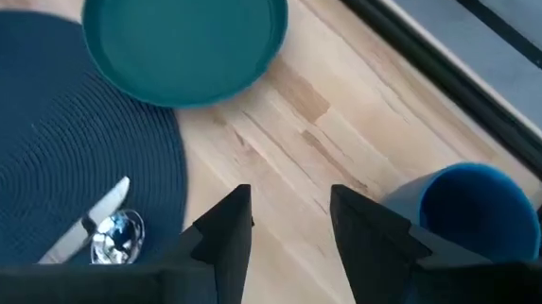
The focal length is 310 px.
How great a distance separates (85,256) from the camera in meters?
0.27

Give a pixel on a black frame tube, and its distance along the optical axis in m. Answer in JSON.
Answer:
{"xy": [418, 61], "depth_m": 0.329}

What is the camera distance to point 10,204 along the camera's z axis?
0.28 metres

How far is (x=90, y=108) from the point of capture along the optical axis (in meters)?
0.30

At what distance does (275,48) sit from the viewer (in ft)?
1.00

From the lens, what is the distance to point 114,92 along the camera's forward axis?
1.013ft

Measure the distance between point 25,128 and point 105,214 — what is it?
122 mm

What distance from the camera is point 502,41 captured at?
131.7cm

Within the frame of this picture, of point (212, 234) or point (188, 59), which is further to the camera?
point (188, 59)

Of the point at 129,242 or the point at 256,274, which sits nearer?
the point at 129,242

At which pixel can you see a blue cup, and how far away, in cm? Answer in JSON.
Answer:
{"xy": [480, 203], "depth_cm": 23.7}

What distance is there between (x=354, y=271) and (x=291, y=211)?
0.21 m

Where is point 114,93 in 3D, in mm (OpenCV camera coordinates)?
(-159, -59, 309)

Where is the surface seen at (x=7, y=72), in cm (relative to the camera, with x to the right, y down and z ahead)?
(-27.1, -8.2, 30.7)

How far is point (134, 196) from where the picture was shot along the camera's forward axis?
288 mm

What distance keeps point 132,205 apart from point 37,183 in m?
0.09

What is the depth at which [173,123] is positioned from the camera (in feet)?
1.00

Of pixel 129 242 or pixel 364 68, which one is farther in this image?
pixel 364 68

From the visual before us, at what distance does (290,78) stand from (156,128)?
14.7cm
